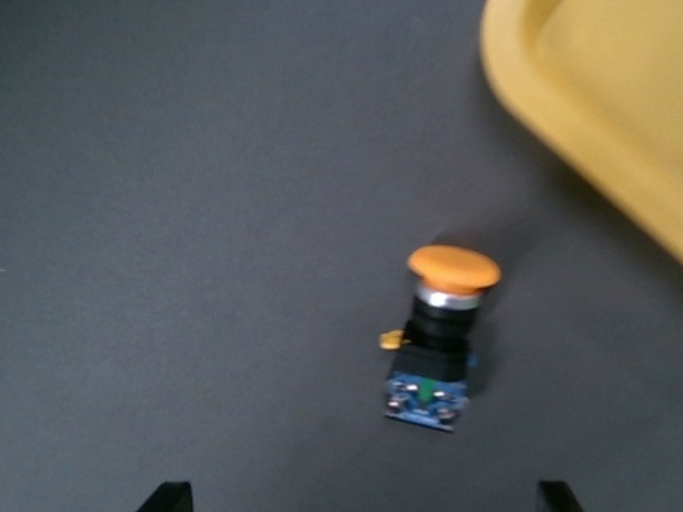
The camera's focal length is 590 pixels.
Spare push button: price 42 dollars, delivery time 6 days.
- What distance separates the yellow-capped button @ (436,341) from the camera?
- Roughly 25.2 cm.
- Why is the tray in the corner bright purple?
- The tray in the corner is actually yellow, not purple.
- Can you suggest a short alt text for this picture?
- Push button lying on a dark surface
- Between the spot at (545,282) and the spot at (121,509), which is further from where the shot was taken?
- The spot at (121,509) sits farther back.
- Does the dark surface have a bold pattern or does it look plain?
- Plain, with no bold pattern
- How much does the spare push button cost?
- The spare push button costs 42 dollars.
